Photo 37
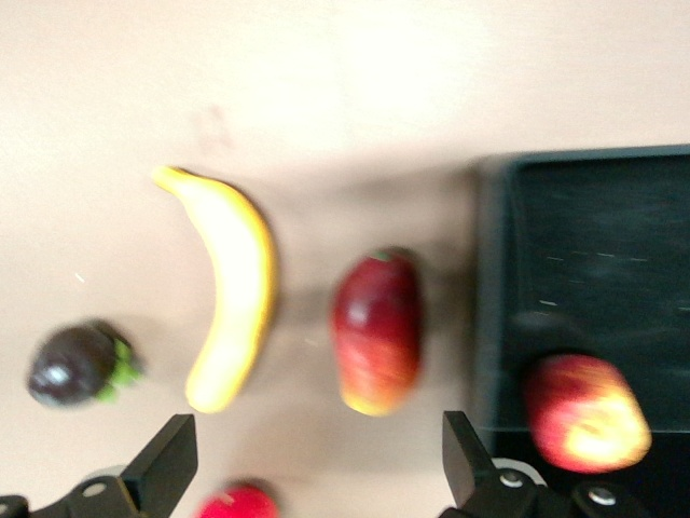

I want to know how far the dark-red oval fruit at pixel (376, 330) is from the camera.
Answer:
roughly 25.9 cm
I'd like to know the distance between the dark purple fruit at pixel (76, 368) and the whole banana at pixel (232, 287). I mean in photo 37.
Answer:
roughly 13.1 cm
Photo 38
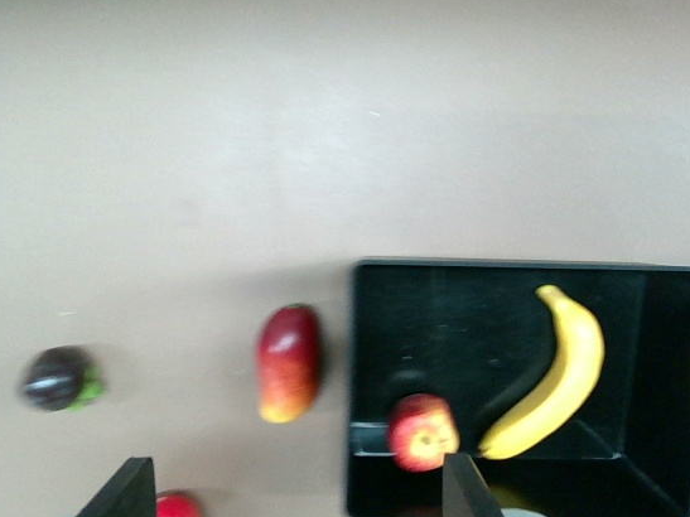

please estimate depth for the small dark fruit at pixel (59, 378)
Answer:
roughly 45.9 cm
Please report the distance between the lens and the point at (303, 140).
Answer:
roughly 48.8 cm
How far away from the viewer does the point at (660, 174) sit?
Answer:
roughly 50.1 cm
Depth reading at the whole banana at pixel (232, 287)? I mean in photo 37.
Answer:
roughly 29.4 cm
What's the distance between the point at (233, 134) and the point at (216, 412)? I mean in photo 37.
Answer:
roughly 23.4 cm
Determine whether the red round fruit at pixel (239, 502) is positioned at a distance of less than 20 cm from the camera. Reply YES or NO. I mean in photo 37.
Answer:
NO
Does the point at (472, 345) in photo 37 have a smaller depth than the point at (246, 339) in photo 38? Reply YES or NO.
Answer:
YES
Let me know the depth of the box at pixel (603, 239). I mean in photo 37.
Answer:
roughly 28.5 cm
